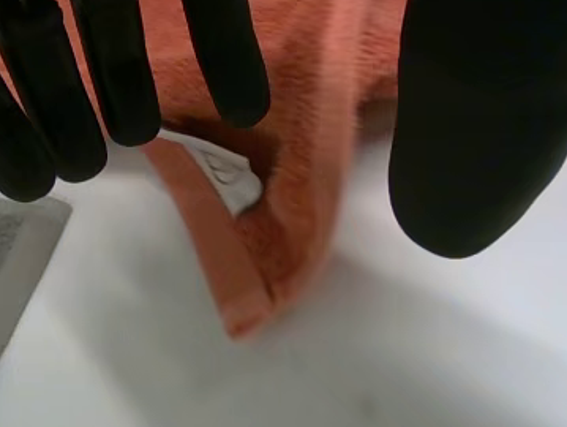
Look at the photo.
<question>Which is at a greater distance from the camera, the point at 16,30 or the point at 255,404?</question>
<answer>The point at 255,404</answer>
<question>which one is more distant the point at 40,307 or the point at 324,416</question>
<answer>The point at 40,307</answer>
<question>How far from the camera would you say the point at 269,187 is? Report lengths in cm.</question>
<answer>20.7 cm</answer>
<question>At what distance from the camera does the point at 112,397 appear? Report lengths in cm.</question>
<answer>19.5 cm</answer>
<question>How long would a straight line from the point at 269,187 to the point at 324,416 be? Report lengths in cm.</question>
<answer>7.4 cm</answer>
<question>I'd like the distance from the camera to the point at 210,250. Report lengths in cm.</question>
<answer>19.9 cm</answer>
